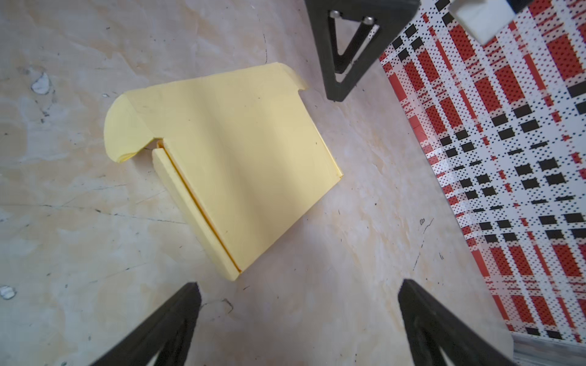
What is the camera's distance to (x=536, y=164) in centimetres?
41.5

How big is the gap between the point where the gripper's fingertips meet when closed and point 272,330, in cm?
12.2

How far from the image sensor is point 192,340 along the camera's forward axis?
152mm

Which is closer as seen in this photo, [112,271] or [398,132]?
[112,271]

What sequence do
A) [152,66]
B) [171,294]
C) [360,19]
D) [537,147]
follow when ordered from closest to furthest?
[360,19], [171,294], [152,66], [537,147]

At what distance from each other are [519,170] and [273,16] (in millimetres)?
565

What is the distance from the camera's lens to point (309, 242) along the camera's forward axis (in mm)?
234

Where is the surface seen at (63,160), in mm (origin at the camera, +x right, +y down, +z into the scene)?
(-159, -12, 140)

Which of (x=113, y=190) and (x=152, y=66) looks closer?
(x=113, y=190)

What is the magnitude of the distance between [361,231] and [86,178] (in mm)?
288

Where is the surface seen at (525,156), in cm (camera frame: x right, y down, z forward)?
(47.0, -4.3, 42.2)

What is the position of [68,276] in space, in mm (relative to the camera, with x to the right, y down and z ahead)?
(-142, 57, 127)

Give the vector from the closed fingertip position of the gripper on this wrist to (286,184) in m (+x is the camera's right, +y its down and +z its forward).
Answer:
(-0.008, -0.045, 0.092)

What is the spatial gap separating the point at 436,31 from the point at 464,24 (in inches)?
16.31

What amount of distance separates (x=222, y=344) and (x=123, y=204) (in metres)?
0.13

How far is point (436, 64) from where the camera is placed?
0.47 m

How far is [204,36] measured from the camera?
0.23 meters

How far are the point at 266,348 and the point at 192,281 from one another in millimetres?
86

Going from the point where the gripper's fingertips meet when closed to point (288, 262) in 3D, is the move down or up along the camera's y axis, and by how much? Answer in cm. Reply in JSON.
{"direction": "down", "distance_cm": 3.1}

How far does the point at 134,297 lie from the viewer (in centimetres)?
14.1

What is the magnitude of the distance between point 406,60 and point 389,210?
1.248ft

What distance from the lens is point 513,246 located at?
479 millimetres

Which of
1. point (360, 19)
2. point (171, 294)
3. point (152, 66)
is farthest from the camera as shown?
point (152, 66)

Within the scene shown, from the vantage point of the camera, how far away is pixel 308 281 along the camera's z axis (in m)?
0.22

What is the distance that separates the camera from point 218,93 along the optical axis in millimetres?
172

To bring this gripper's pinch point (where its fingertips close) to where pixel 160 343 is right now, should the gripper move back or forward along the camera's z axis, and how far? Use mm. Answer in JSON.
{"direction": "back", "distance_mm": 19}

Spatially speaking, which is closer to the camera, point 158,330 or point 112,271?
point 158,330
